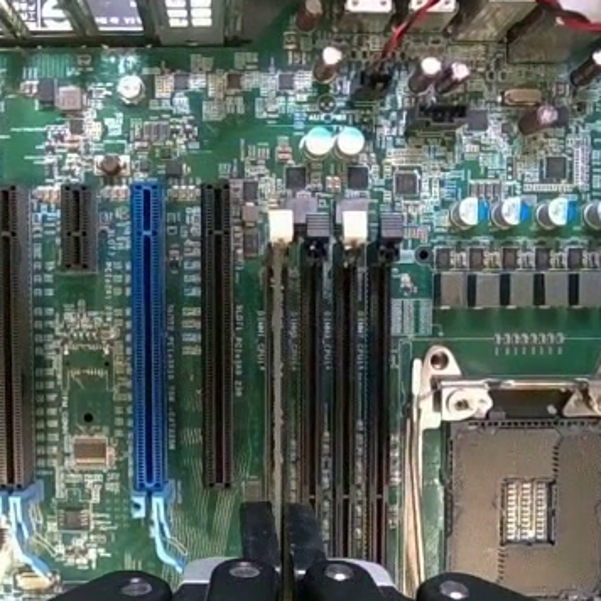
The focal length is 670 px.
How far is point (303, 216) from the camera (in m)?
0.195
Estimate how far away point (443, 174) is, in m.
0.199
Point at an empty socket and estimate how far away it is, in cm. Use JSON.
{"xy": [314, 397], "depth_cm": 19.9}
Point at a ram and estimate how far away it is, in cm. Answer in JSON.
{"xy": [274, 379], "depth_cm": 19.8}
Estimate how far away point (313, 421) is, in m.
0.199
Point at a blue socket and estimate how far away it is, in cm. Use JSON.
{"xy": [146, 343], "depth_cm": 19.5}
